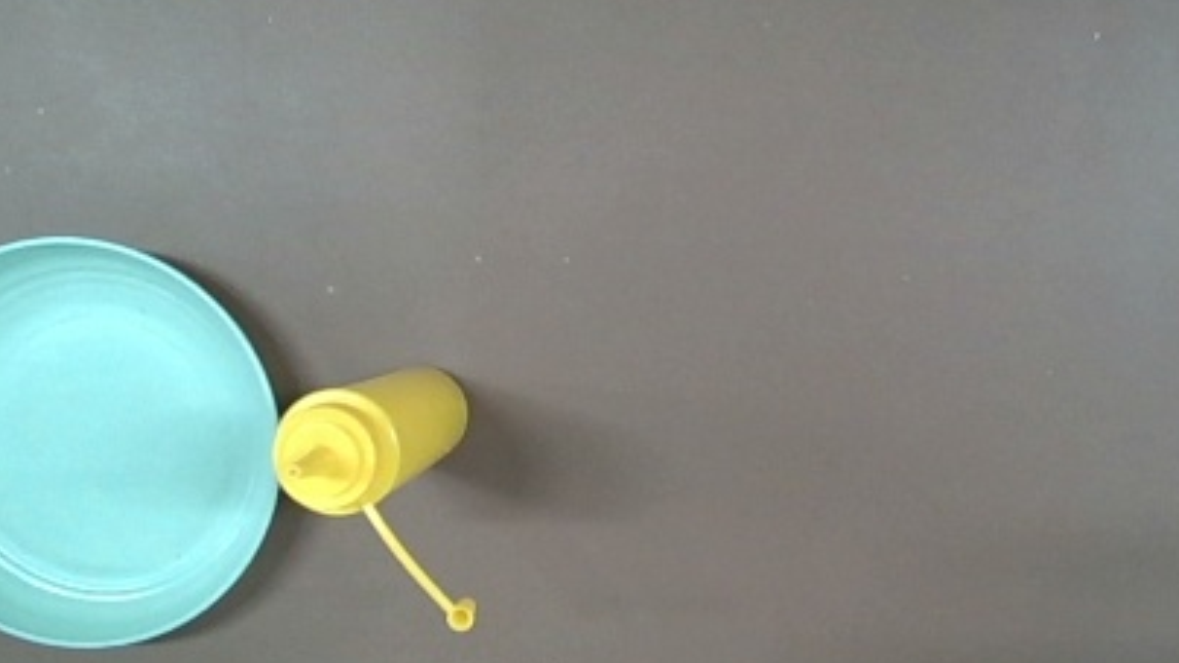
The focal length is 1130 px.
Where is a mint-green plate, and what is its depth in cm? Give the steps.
Pixel: (74, 413)
Endpoints: (71, 240), (71, 646)
Size in the image = 646 − 240 = 406 px
Real size ≈ 19.6 cm
Depth = focal length × real size ÷ size in the image = 1130 × 19.6 ÷ 406 = 54.6 cm
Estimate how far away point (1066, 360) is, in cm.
55.4
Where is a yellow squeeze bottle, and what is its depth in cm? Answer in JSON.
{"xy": [351, 442], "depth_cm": 41.3}
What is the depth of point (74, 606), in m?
0.553
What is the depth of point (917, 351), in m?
0.554
